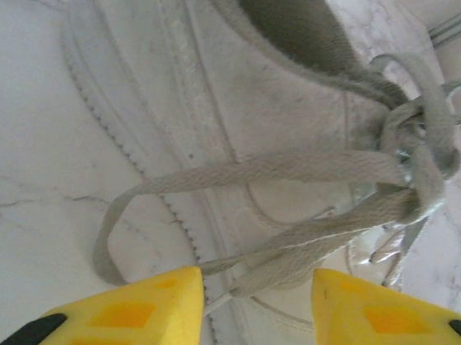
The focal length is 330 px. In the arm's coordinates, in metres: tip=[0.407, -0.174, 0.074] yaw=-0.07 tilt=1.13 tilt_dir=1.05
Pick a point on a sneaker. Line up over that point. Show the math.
Sneaker: at (229, 88)
Spot straight below the gripper: (157, 297)
Offset right in the picture: about -0.024 m, after correcting for the viewing angle (in raw pixels, the point is right of the landing spot)
Offset up in the picture: about 0.051 m
Picture right, in the arm's axes = (cos(yaw), sin(yaw)) = (cos(-0.07), sin(-0.07)) = (0.998, -0.070)
Picture up, in the arm's axes = (-sin(yaw), cos(yaw)) = (0.070, 0.998)
Move = offset right * picture right + offset up * picture up = -0.024 * (0.998, -0.070) + 0.051 * (0.070, 0.998) = (-0.020, 0.053) m
Goal = tip + move = (0.407, -0.174) + (-0.020, 0.053) = (0.387, -0.121) m
Distance to move = sqrt((-0.020)^2 + 0.053^2) = 0.057 m
Already lined up (within 0.02 m)? 0.057 >= 0.02, so no
